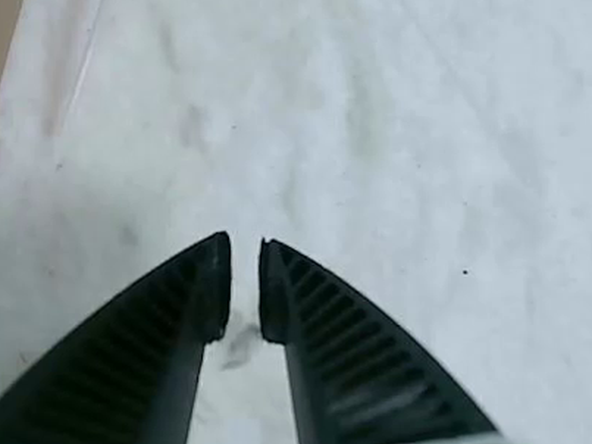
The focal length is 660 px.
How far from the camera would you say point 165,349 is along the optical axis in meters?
0.11

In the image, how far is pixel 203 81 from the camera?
8.02 inches

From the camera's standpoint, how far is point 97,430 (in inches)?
3.57

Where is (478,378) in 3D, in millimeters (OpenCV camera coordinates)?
(58, 50, 215)

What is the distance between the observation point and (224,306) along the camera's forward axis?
0.441ft

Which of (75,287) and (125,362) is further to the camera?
(75,287)

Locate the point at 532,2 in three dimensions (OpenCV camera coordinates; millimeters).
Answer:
(90, -84, 250)

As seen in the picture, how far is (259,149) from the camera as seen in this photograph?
0.20 m

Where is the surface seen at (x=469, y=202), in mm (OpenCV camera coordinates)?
(59, -7, 226)

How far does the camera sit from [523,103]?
0.24 metres

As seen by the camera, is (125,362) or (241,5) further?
(241,5)

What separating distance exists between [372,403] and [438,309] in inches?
4.85

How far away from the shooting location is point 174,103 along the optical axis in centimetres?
20.0

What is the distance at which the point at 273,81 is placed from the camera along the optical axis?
0.21m

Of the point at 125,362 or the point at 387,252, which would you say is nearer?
the point at 125,362

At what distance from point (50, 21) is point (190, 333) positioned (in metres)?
0.12

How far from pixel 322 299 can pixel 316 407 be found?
27 millimetres

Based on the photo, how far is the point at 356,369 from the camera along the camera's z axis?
103mm

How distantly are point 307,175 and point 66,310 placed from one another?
81 mm

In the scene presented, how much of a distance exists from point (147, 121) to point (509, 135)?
0.412ft

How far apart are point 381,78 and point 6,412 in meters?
0.16
